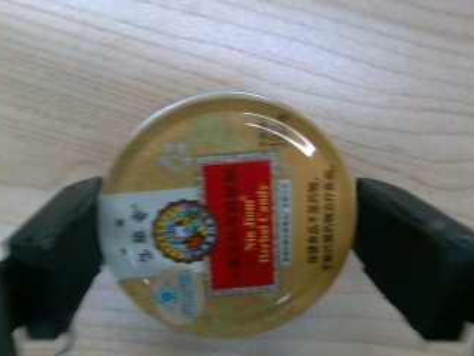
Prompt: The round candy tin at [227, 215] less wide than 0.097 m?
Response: Yep.

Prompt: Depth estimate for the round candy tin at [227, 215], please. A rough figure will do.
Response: 0.08 m.

